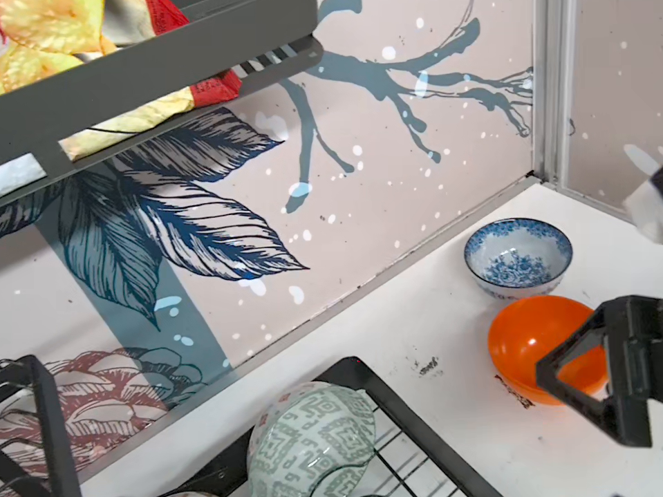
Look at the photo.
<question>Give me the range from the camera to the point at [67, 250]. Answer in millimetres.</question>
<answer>Looks like 475 mm.</answer>
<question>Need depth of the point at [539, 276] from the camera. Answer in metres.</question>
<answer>0.544 m from the camera.</answer>
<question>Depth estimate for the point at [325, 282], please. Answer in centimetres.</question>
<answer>It's 64.4 cm away.</answer>
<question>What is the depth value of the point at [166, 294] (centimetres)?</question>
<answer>The camera is 54.1 cm from the point at [166, 294].</answer>
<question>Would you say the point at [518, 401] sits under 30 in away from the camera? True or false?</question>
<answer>True</answer>
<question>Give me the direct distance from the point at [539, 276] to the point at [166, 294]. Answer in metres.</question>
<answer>Somewhere around 0.435 m.</answer>
